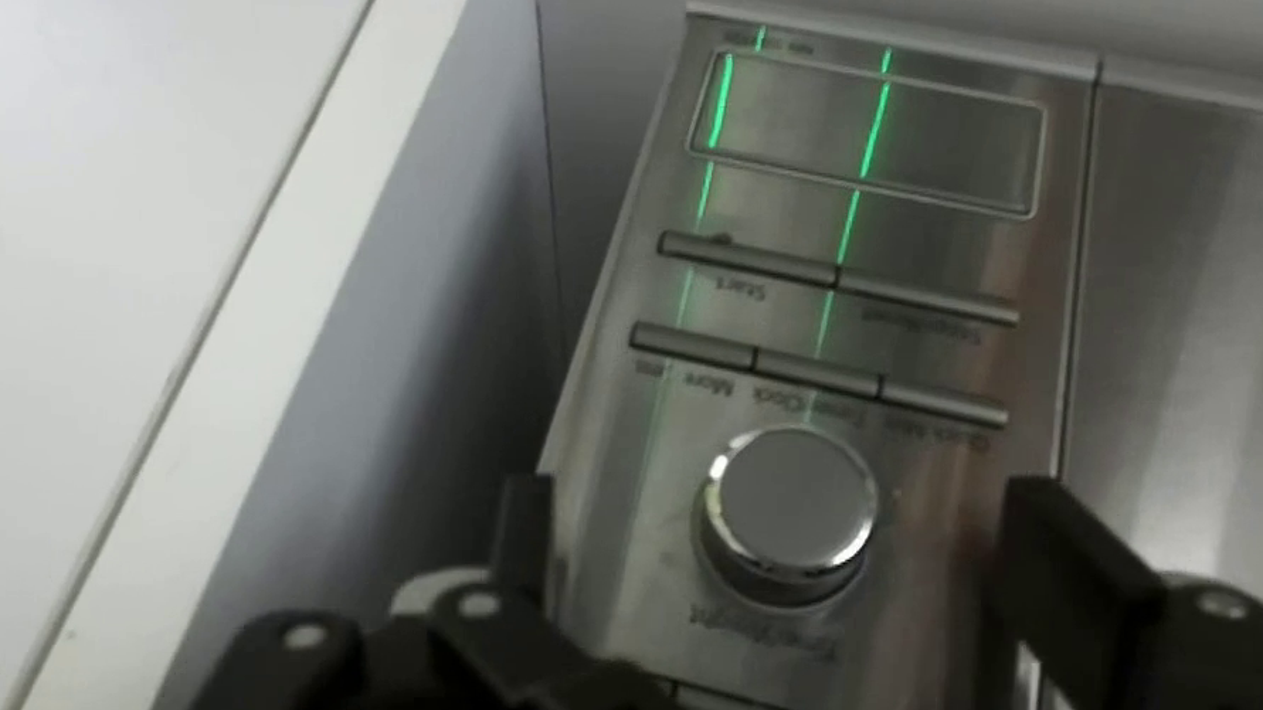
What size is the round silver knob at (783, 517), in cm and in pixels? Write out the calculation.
Actual size ≈ 3.0 cm
Endpoints: (755, 600), (814, 429)
Size in pixels = √((814 − 755)² + (600 − 429)²) = 181 px
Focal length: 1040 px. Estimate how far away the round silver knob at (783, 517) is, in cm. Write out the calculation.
Depth = focal length × actual size ÷ size in pixels = 1040 × 3.0 ÷ 181 = 17.2 cm
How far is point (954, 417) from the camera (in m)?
0.187
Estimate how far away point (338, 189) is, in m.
0.195
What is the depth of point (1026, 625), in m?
0.152
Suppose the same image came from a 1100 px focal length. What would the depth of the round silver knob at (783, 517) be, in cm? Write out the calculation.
Depth = focal length × actual size ÷ size in pixels = 1100 × 3.0 ÷ 181 = 18.2 cm
